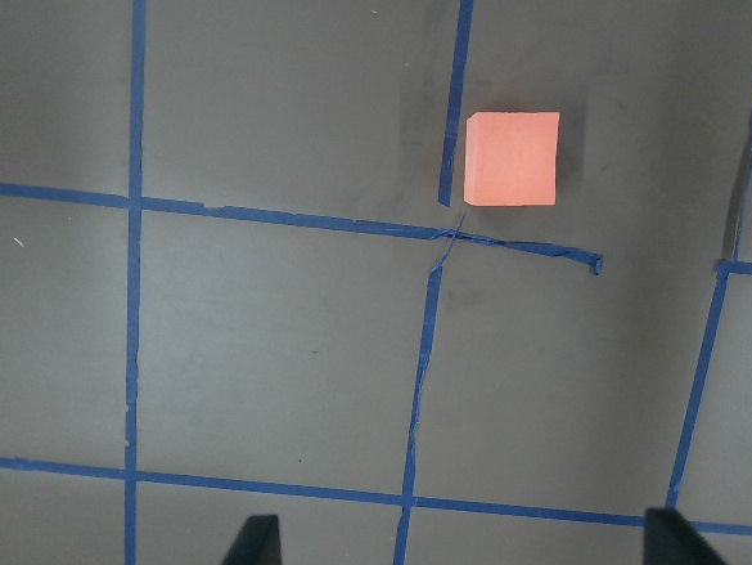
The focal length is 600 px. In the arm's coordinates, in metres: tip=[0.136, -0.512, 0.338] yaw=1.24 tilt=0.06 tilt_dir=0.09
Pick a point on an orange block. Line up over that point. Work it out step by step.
Orange block: at (509, 144)
Spot straight below the gripper: (422, 317)
Error right in the image ~ 0.061 m
Error up in the image ~ 0.131 m
Image right, in the arm's axes = (cos(yaw), sin(yaw)) = (cos(1.24), sin(1.24)) = (0.325, 0.946)
Image up, in the arm's axes = (-sin(yaw), cos(yaw)) = (-0.946, 0.325)
Move = error right * image right + error up * image up = 0.061 * (0.325, 0.946) + 0.131 * (-0.946, 0.325) = (-0.104, 0.100) m
Goal = tip + move = (0.136, -0.512) + (-0.104, 0.100) = (0.032, -0.412) m
Distance to move = sqrt((-0.104)**2 + 0.100**2) = 0.144 m
Lined up before moving (within 0.02 m)? 0.144 >= 0.02, so no
